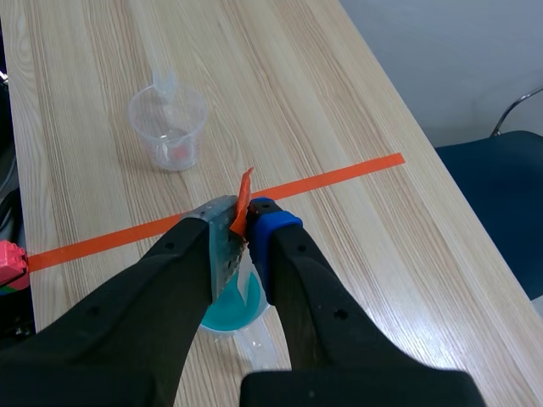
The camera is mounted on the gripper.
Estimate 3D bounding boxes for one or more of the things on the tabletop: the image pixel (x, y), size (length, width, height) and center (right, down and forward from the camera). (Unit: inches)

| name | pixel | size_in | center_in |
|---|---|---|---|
| clear plastic cup | [170, 124] | [6.3, 3.7, 3.5] | [-5.5, -4.8, 17.7] |

